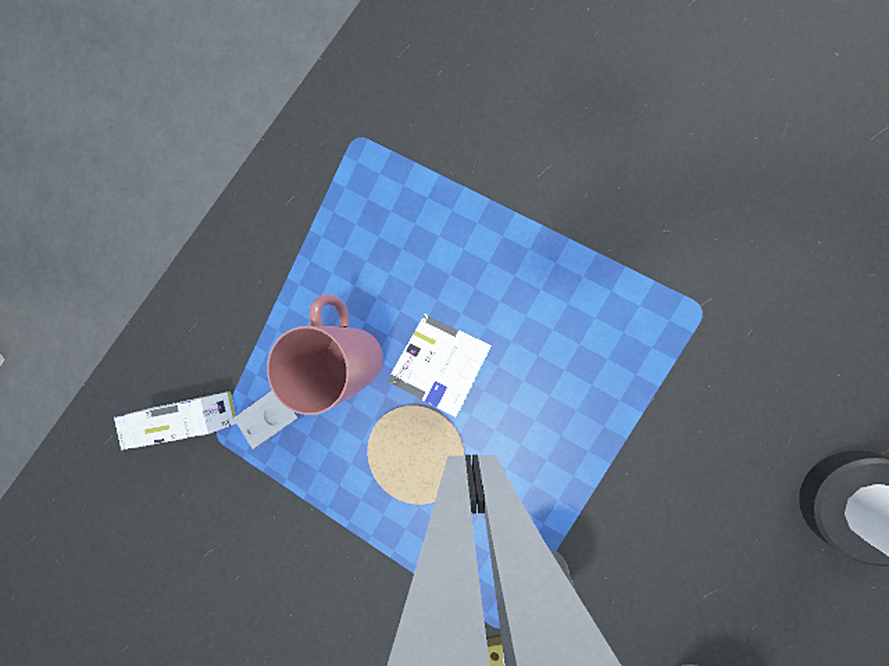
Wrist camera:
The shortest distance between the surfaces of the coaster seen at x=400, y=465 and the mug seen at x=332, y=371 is 4 centimetres.
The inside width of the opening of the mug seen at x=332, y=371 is 7 centimetres.
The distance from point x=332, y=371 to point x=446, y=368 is 13 centimetres.
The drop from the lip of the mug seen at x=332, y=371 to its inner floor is 9 centimetres.
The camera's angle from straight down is 12 degrees.
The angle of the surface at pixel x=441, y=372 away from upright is 67 degrees.
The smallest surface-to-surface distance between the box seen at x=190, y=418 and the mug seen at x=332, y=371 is 12 centimetres.
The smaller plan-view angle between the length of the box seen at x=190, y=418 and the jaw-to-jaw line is 11 degrees.
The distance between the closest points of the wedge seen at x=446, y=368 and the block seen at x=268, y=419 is 11 centimetres.
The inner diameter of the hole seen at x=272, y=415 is 2 centimetres.
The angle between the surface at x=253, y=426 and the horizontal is 2 degrees.
